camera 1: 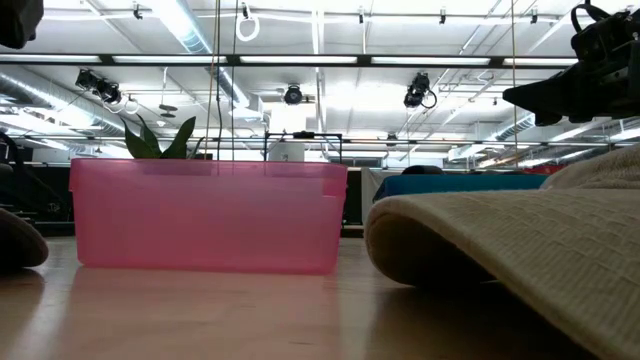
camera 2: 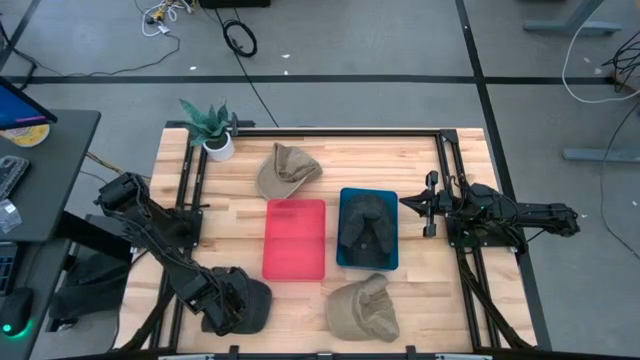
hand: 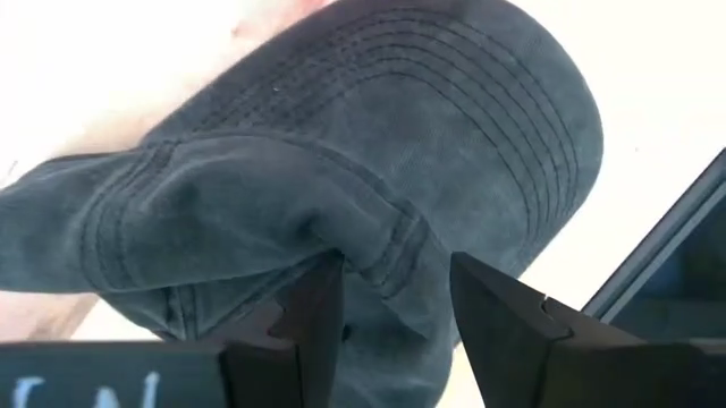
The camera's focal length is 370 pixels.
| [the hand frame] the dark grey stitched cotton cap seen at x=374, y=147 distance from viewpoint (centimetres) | 12.9 |
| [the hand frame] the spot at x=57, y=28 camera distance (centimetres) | 13.5 |
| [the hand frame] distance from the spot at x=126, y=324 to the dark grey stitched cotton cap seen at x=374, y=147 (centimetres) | 14.3 |
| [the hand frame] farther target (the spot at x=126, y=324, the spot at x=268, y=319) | spot at x=126, y=324 |
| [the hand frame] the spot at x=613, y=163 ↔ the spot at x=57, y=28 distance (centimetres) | 26.5 |
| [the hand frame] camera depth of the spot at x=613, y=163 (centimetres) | 20.3 |
